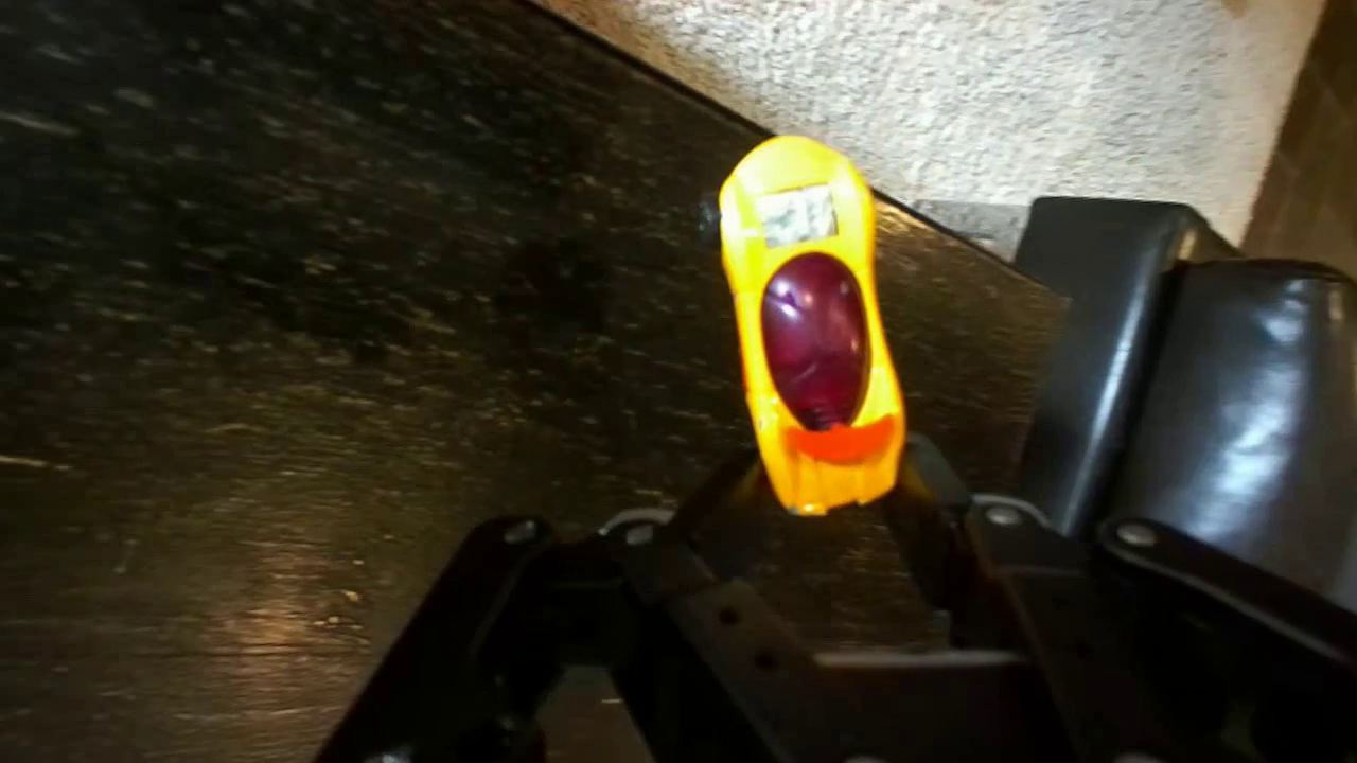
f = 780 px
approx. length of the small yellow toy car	2.8 inches
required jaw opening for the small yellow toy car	1.0 inches
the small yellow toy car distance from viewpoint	5.6 inches
